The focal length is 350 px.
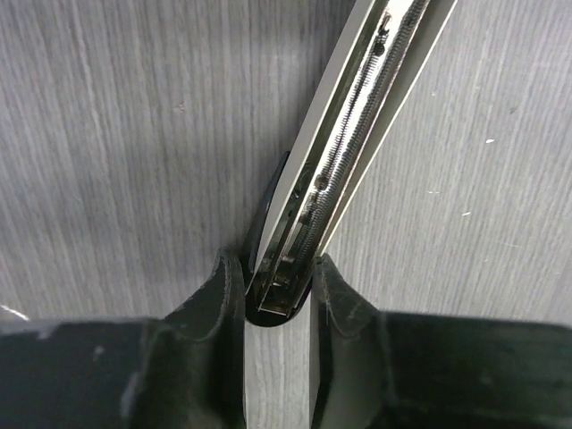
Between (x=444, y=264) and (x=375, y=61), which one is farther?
(x=444, y=264)

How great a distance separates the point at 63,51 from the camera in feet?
0.368

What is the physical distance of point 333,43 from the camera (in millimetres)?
125

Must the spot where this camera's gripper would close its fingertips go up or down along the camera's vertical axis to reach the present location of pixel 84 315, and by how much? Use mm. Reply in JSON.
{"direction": "down", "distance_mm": 25}

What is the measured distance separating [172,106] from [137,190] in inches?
1.39

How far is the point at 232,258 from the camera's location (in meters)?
0.132

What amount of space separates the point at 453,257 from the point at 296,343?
0.298 feet

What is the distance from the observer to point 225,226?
14.7cm

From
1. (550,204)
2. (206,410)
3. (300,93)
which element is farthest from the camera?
(550,204)

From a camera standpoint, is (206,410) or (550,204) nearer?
(206,410)

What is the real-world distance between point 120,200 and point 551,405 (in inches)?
5.45

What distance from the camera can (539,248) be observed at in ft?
0.601

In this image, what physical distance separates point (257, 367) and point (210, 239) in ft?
0.261

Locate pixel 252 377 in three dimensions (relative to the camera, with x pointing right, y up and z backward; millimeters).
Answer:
(-18, -85, -185)

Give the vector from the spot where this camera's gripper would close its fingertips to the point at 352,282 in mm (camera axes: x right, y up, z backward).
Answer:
(35, -14, -22)

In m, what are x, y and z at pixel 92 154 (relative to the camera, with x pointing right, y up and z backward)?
(-0.071, 0.023, -0.126)

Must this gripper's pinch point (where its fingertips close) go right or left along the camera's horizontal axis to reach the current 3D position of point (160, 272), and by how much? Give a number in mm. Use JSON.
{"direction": "left", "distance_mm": 51}

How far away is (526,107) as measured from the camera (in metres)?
0.149

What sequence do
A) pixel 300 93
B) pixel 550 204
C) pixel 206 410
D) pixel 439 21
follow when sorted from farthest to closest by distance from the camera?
pixel 550 204, pixel 300 93, pixel 439 21, pixel 206 410

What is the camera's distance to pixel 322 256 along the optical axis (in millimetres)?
136

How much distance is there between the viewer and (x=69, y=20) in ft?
0.358

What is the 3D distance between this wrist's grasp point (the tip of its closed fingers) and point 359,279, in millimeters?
46

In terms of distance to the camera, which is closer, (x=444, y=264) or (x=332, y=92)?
(x=332, y=92)

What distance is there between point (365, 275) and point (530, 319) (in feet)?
0.381

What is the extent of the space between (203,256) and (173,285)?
0.063 ft

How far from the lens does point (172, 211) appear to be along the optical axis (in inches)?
5.53

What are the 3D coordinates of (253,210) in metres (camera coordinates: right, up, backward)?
(-0.014, 0.002, -0.146)
